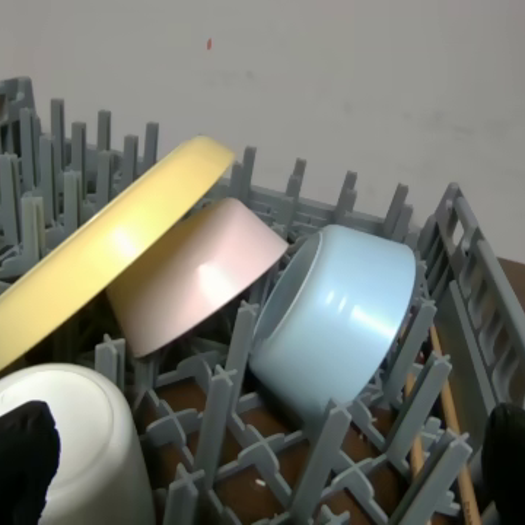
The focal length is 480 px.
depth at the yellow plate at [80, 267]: 18.4 centimeters
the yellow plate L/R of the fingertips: Left
